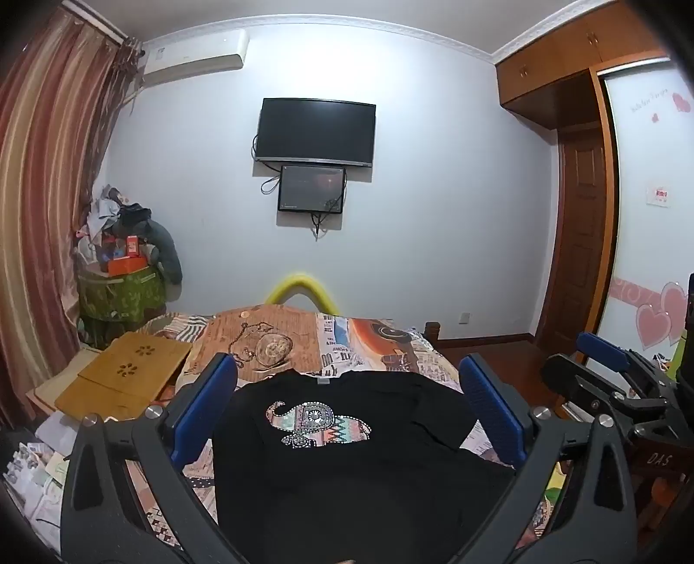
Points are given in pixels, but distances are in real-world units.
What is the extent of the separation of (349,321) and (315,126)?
118.2cm

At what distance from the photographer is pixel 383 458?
14.68 inches

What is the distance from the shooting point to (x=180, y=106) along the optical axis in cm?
130.0

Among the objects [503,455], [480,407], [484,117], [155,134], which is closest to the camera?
[503,455]

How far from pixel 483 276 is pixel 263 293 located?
162.4 centimetres

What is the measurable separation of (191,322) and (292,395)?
77.1 cm

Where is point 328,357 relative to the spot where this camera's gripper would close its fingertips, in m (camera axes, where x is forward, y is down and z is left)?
(0.630, 0.192, 0.056)

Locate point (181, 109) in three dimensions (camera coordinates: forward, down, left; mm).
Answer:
(1310, -1190, 1164)

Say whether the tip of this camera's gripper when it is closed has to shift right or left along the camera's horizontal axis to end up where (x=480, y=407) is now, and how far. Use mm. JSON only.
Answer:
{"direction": "right", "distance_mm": 53}

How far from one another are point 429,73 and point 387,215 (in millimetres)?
1165

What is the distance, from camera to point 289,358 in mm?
768

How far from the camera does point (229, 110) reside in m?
1.37

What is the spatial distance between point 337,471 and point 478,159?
6.646ft

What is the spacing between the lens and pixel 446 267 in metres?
1.82

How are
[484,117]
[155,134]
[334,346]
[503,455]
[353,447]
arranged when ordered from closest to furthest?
[503,455]
[353,447]
[334,346]
[155,134]
[484,117]

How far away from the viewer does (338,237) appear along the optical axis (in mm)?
1677

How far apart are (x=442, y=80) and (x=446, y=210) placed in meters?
1.02

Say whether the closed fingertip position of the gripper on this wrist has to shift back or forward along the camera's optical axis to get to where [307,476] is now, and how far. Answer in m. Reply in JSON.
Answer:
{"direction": "forward", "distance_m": 0.190}

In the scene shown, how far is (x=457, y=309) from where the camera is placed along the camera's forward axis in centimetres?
192.4

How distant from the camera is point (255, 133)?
4.741ft

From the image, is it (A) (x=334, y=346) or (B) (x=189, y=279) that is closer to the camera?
(A) (x=334, y=346)

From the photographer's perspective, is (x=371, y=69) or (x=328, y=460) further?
(x=371, y=69)

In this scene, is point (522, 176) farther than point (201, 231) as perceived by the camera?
Yes

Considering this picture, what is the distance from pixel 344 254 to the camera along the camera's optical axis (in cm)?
170.8

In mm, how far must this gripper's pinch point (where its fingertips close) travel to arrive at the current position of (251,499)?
329

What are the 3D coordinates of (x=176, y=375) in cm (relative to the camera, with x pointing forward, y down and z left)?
(67.3, 30.0, 54.1)

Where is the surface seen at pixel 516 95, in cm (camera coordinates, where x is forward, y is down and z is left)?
(132.9, -137.5, -125.4)
